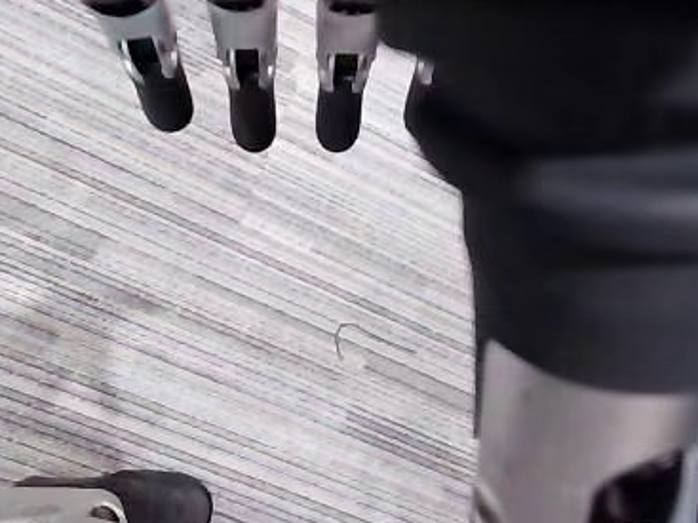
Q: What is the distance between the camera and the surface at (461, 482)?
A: It's roughly 622 mm from the lens.
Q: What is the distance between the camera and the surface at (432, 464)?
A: It's roughly 616 mm from the lens.
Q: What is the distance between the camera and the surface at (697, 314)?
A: It's roughly 66 mm from the lens.
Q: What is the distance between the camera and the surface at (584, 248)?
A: It's roughly 64 mm from the lens.
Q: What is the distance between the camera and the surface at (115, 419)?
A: It's roughly 523 mm from the lens.
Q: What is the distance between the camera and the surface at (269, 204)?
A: It's roughly 626 mm from the lens.
